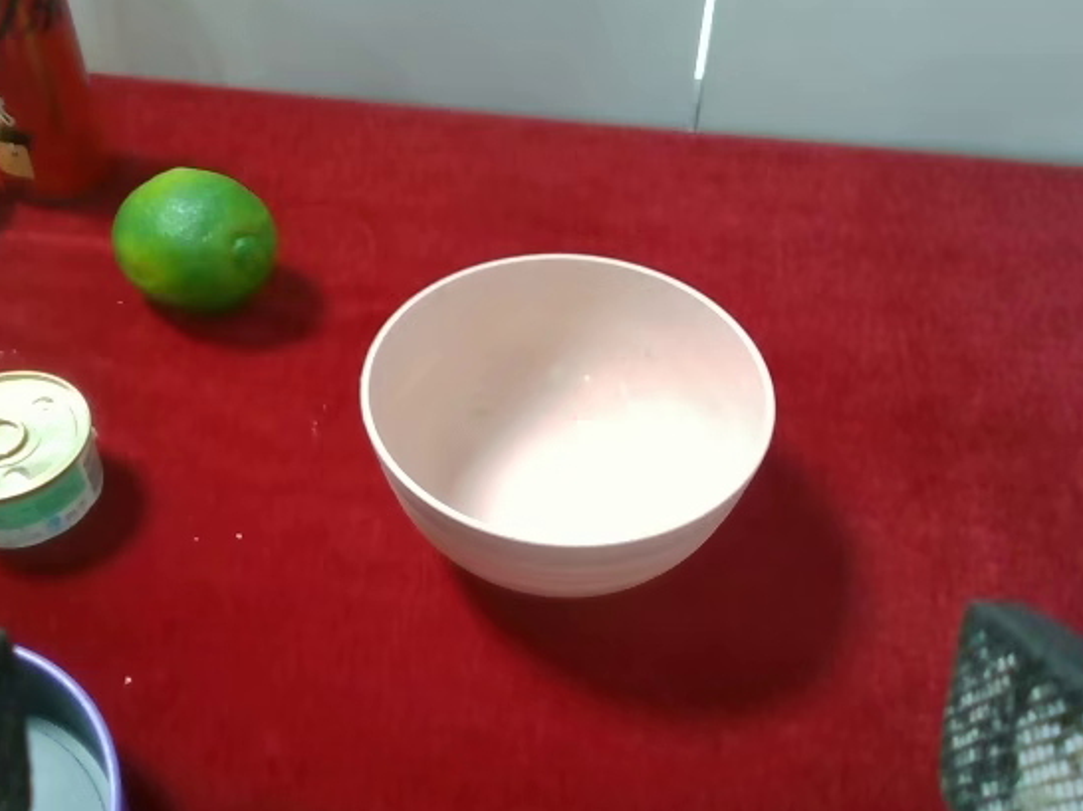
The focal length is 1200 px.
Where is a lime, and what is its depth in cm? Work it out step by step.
Position in the image: (197, 238)
Endpoints: (113, 223), (275, 255)
Size in pixels = √((275 − 113)² + (255 − 223)²) = 165 px
Actual size ≈ 7.3 cm
Depth = focal length × actual size ÷ size in pixels = 1200 × 7.3 ÷ 165 = 53.1 cm
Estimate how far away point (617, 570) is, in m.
0.400
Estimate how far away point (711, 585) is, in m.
0.457
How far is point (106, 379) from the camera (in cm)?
54.0
